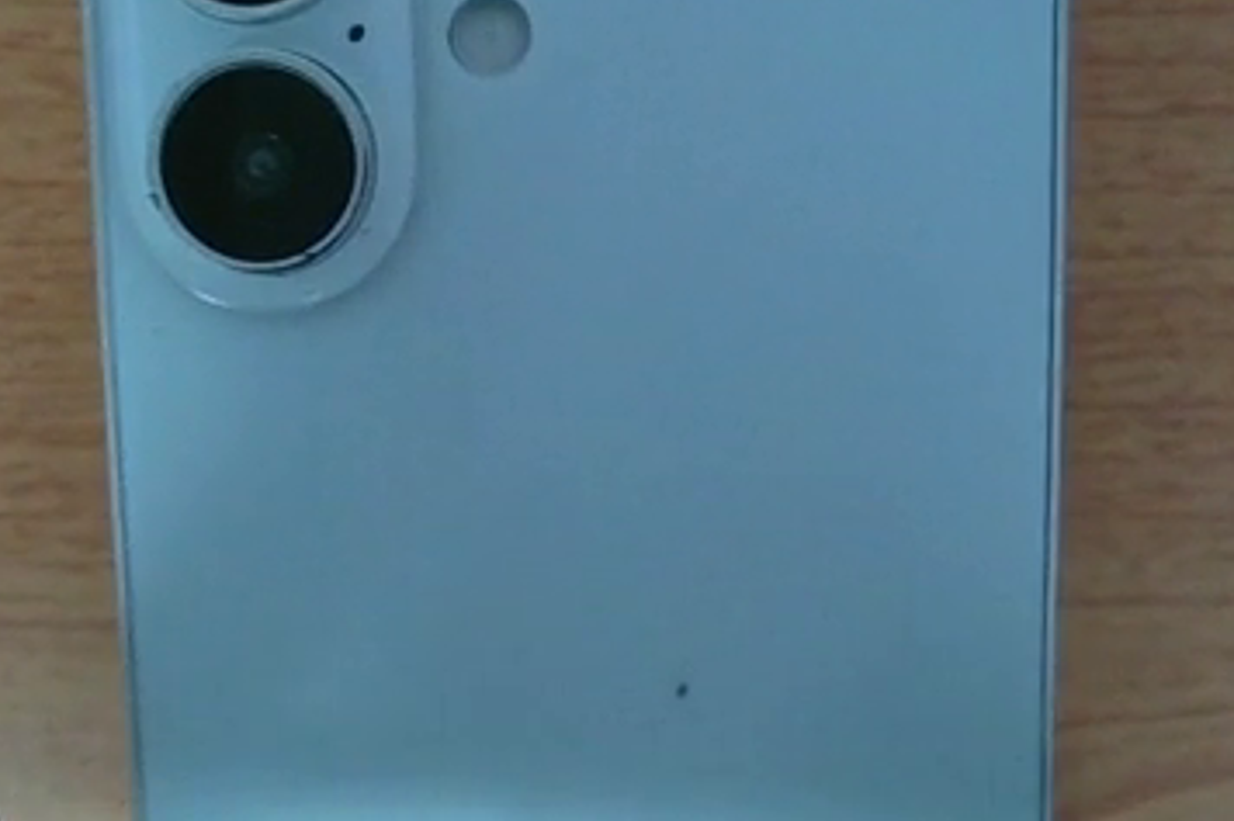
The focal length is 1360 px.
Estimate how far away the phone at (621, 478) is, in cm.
10.3
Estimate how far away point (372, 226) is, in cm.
9.9
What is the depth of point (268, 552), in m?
0.10
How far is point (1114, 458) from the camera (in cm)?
11.0
